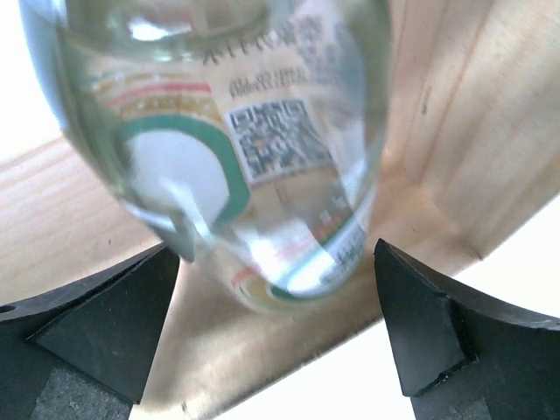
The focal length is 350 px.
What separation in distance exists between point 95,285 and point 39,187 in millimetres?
138

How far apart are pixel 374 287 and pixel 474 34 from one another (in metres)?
0.10

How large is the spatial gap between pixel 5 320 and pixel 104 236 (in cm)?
11.7

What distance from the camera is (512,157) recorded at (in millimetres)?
112

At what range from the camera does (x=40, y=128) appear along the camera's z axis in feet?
0.69

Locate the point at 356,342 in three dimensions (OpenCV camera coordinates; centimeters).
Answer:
(2.8, 5.4, 13.8)

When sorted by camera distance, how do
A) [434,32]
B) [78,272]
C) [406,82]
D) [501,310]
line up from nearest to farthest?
[501,310] < [434,32] < [406,82] < [78,272]

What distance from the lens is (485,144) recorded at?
11.9 centimetres

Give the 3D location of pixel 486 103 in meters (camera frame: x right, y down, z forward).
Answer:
(0.064, -0.034, 0.110)

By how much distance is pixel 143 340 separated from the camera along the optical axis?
0.12 metres

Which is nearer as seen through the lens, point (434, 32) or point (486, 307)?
point (486, 307)

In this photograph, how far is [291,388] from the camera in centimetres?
13.3

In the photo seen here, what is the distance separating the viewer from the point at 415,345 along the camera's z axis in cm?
10.2

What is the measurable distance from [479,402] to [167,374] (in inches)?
4.49

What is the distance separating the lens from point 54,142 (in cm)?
20.8

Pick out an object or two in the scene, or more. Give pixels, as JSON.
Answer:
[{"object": "clear glass bottle", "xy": [245, 130]}]

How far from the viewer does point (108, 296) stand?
9.3 centimetres

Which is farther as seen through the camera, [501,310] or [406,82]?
[406,82]
